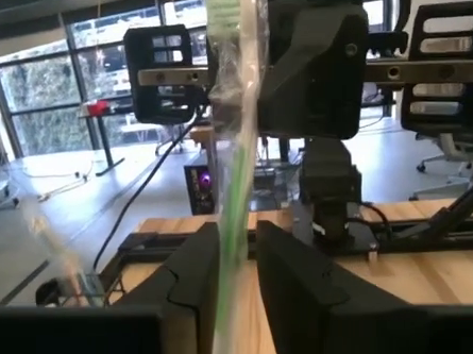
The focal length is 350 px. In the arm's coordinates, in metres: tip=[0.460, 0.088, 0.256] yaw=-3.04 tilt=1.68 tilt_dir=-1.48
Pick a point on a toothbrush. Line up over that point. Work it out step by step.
Toothbrush: pixel (234, 192)
Where the gripper would land: (240, 234)
Gap right in the picture ≈ -0.001 m
Gap up in the picture ≈ 0.001 m
Picture right, in the arm's axes = (cos(yaw), sin(yaw)) = (cos(-3.04), sin(-3.04)) = (-0.995, -0.101)
Picture up, in the arm's axes = (-sin(yaw), cos(yaw)) = (0.101, -0.995)
Move = gap right · picture right + gap up · picture up = -0.001 · (-0.995, -0.101) + 0.001 · (0.101, -0.995) = (0.001, -0.001) m
New position = tip + move = (0.460, 0.088) + (0.001, -0.001) = (0.461, 0.087) m
Distance to move = √(0.001² + (-0.001)²) = 0.001 m
Lined up already (within 0.02 m)? 0.001 < 0.02, so yes
